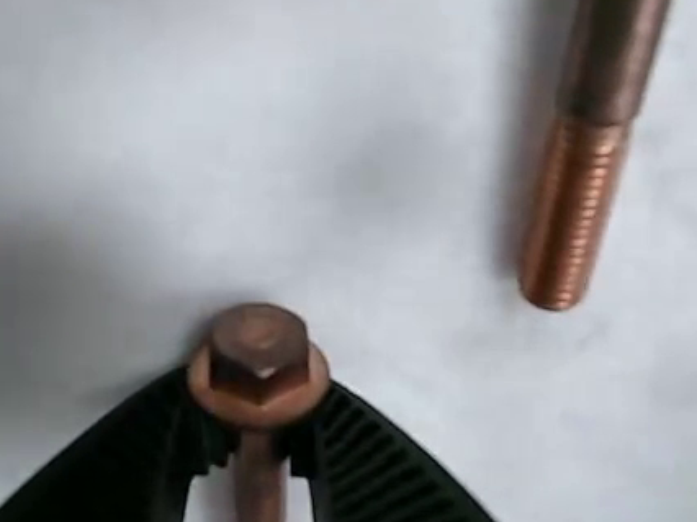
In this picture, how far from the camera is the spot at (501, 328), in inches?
5.1 inches or so.

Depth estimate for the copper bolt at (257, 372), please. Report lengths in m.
Estimated at 0.110 meters.

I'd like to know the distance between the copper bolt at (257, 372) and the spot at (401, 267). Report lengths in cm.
Somewhere around 2.9 centimeters.

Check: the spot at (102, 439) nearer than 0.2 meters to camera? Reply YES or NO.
YES.

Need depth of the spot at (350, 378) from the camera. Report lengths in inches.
Maybe 5.1 inches.

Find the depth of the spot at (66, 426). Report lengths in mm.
It's about 128 millimeters away.

